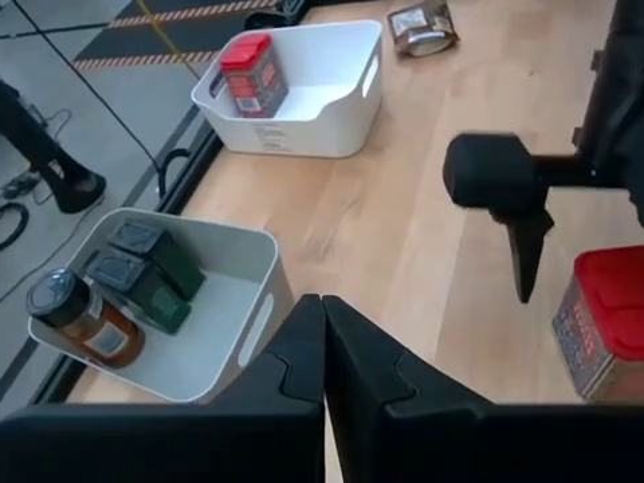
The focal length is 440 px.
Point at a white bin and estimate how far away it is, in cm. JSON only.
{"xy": [329, 52], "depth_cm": 51.1}
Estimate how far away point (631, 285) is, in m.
0.232
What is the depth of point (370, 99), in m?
0.465
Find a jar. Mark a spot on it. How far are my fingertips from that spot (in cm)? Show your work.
Where the fingertips would meet: pixel (317, 321), depth ≈ 11.0 cm
Jar: pixel (66, 303), depth ≈ 32.6 cm
Ahead = object depth - fingertip depth = 32.6 - 11.0 = 21.6 cm
Right of the fingertips ≈ -16.9 cm
Down from the fingertips ≈ 2.5 cm
Total distance = √(ahead² + right² + down²) = √(21.6² + (-16.9)² + 2.5²) = 27.5 cm
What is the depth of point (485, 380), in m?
0.302
